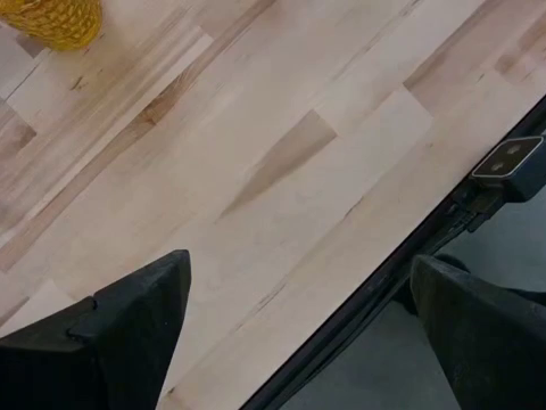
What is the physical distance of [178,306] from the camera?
10.2 cm

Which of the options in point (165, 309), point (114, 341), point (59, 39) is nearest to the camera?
point (114, 341)

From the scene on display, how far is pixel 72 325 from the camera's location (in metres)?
0.062

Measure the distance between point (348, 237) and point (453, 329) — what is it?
0.221 metres

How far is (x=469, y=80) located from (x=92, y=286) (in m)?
0.358

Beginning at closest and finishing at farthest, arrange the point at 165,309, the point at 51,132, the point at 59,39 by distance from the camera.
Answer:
the point at 165,309 → the point at 59,39 → the point at 51,132

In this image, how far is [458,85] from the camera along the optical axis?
313 mm

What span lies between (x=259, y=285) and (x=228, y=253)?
37mm

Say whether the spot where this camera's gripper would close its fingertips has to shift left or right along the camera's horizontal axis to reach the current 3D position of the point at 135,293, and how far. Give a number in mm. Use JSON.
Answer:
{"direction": "left", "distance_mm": 39}

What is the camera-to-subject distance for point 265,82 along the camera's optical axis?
0.990ft

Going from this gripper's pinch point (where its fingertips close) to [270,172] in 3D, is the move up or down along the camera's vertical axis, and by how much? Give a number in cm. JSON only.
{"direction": "up", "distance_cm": 4.6}

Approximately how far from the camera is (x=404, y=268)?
0.312 metres

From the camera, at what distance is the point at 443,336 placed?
9.4cm

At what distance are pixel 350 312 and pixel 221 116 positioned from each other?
0.195m

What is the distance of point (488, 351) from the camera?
0.077m

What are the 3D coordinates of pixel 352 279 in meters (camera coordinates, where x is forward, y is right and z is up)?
(0.310, 0.067, -0.063)

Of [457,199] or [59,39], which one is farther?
[457,199]

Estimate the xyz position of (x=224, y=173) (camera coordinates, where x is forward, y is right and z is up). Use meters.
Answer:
(0.301, -0.039, 0.025)

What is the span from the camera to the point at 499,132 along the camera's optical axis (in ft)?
1.039

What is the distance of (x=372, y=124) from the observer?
309 mm

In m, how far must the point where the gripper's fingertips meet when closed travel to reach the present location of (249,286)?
0.202

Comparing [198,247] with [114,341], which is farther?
[198,247]

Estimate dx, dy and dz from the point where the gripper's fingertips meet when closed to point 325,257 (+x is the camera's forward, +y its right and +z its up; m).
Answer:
(0.198, 0.034, -0.024)

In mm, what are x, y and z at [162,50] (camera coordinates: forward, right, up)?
(296, -89, 124)

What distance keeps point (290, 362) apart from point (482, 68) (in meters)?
0.299

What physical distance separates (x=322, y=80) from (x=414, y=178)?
0.371ft
